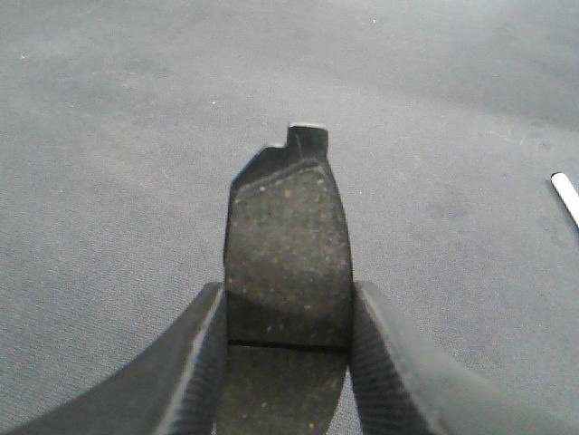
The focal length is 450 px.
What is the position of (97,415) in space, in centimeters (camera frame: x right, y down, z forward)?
(-3.0, 3.3, 7.2)

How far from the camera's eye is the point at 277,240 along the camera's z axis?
0.372 feet

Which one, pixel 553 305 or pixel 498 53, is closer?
pixel 553 305

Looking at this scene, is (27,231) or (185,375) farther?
(27,231)

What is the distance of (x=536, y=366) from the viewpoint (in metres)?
0.353

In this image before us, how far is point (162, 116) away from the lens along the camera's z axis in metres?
0.546

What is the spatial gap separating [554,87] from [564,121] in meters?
0.105

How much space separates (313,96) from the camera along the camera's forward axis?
0.614m

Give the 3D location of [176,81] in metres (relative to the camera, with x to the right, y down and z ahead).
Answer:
(-0.150, -0.167, 0.606)

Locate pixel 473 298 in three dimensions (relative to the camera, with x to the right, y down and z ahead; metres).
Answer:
(0.160, 0.081, 0.393)

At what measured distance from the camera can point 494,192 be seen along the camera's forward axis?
19.69 inches

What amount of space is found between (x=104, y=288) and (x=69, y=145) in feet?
0.663

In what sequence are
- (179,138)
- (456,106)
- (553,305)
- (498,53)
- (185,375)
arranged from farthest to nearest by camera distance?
(498,53) > (456,106) > (179,138) > (553,305) > (185,375)

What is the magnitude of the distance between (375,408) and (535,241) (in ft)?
1.401

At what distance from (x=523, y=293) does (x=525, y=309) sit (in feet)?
0.059

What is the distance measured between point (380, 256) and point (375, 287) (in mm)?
309

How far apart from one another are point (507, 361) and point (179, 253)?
0.924 ft

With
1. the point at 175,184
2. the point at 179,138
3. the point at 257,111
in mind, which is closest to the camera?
the point at 175,184

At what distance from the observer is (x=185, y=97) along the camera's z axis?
1.902 feet

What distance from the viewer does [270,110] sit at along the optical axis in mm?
579

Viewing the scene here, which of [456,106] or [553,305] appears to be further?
[456,106]

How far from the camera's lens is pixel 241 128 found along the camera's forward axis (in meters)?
0.545

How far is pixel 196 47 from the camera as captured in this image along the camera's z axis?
68.0 cm
